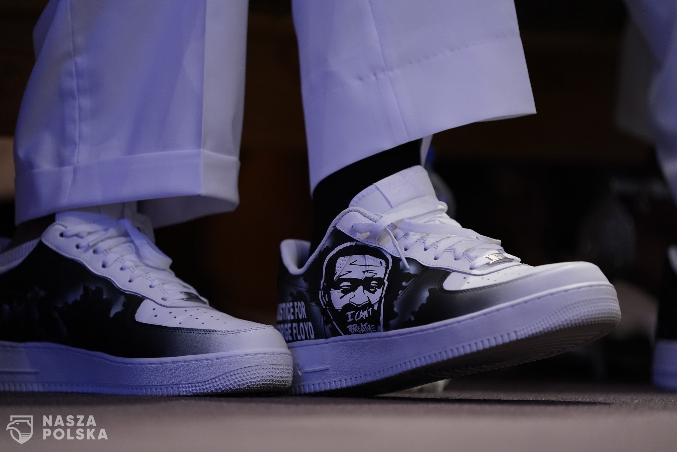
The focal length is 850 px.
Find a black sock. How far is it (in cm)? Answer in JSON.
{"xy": [356, 183], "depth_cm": 81.3}
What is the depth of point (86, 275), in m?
0.79
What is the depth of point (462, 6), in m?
0.78
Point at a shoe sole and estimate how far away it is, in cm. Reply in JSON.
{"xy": [456, 343], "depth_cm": 70.0}
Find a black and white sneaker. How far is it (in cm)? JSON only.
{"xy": [424, 296], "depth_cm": 73.0}
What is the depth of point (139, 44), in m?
0.81
